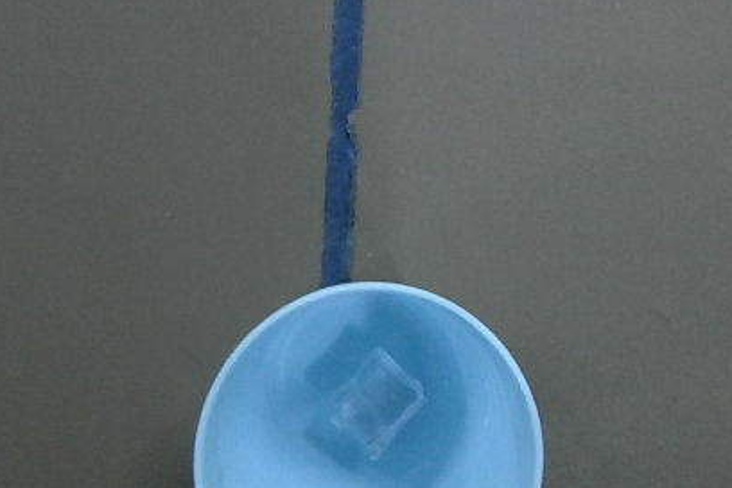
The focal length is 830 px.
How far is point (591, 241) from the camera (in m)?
0.271
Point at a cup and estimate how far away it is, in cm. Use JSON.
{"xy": [374, 411], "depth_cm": 25.3}
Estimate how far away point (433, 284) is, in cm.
26.8
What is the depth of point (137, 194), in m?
0.265
